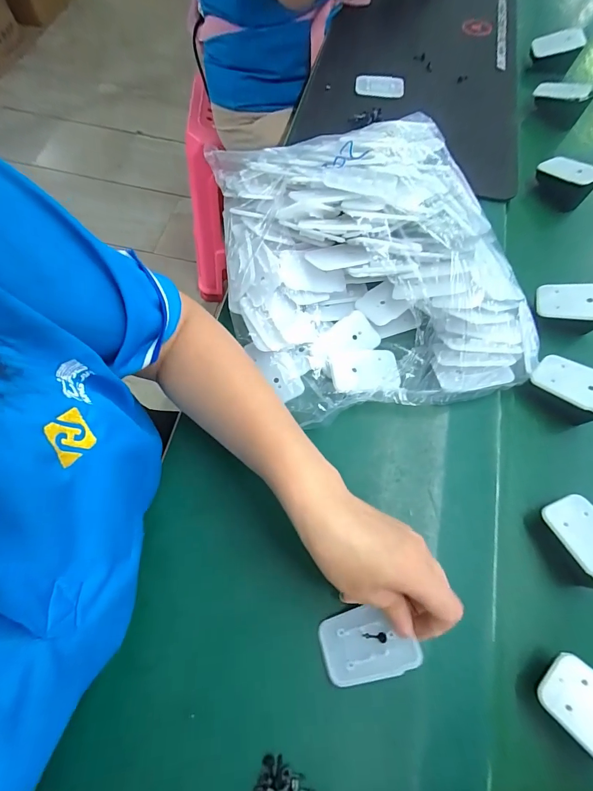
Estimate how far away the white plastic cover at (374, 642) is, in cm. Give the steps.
Edge pixels: (324, 664), (418, 642)
Real size ≈ 7.0 cm
Apparent size = √((418 - 324)² + (664 - 642)²) = 97 px
Focal length ≈ 380 px
Distance from the camera = focal length · real size / apparent size = 380 · 7.0 / 97 = 27.4 cm
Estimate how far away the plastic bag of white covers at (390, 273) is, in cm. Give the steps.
Edge pixels: (229, 312), (508, 260)
Real size ≈ 28.9 cm
Apparent size = √((508 - 229)² + (312 - 260)²) = 284 px
Distance from the camera = focal length · real size / apparent size = 380 · 28.9 / 284 = 38.7 cm
